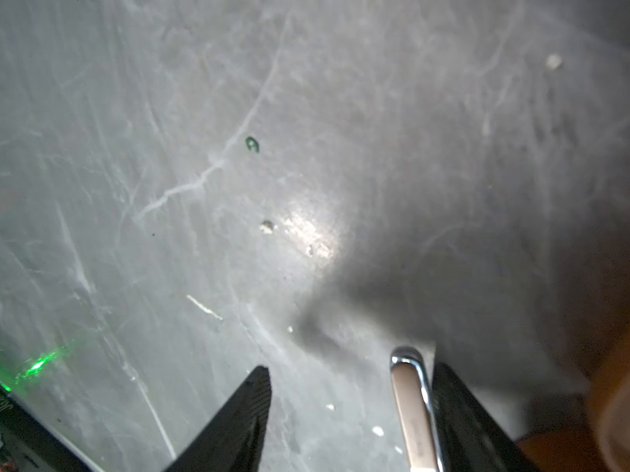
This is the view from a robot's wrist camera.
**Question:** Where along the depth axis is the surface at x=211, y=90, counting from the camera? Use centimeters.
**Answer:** 9.0 centimeters

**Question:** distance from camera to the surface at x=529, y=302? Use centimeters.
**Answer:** 7.4 centimeters

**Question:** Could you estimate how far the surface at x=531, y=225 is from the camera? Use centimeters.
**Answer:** 6.8 centimeters

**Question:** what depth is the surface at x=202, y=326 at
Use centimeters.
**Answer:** 12.4 centimeters

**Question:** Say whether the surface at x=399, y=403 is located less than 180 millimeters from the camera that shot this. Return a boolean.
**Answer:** True

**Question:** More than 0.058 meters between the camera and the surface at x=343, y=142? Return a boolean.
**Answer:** True

